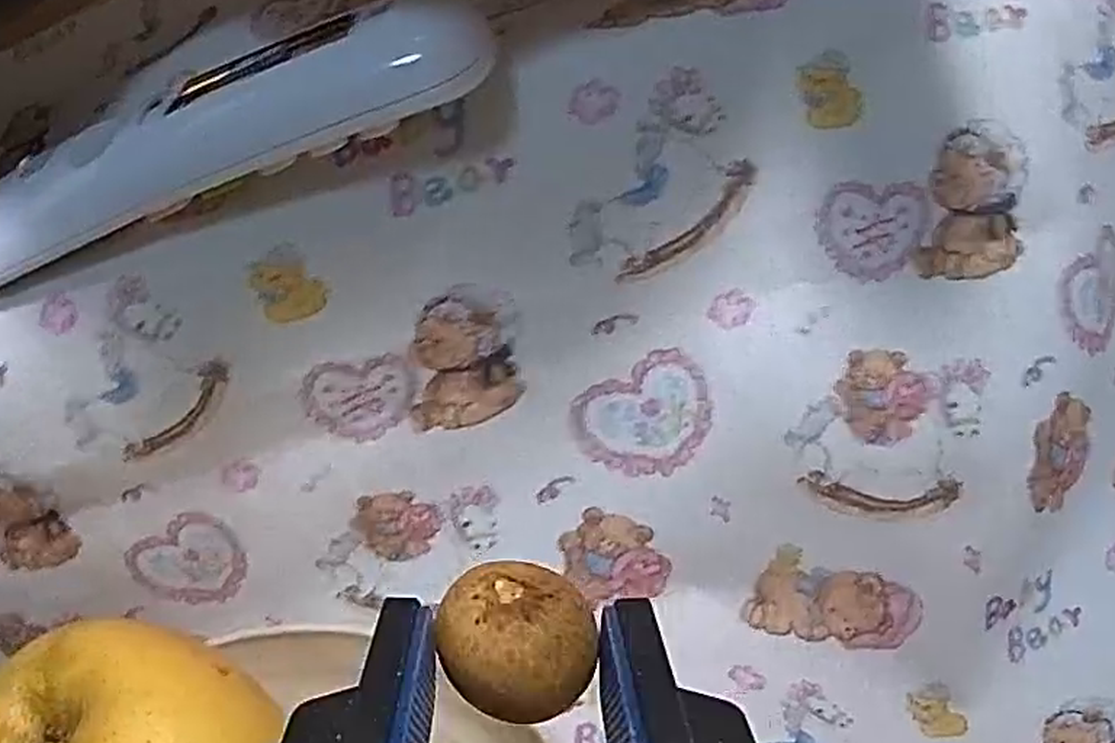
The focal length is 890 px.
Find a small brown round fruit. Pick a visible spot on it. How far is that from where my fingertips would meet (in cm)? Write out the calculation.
Where the fingertips would meet: at (523, 639), depth ≈ 12.9 cm
Small brown round fruit: at (511, 623), depth ≈ 11.6 cm
Ahead = object depth − fingertip depth = 11.6 − 12.9 = -1.3 cm
Right of the fingertips ≈ -0.2 cm
Down from the fingertips ≈ -0.6 cm
Distance = √(ahead² + right² + down²) = √((-1.3)² + (-0.2)² + (-0.6)²) = 1.4 cm
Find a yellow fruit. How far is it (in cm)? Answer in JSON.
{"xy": [108, 721], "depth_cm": 15.6}
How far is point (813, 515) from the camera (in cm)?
22.2
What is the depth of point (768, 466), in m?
0.222
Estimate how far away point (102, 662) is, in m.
0.169
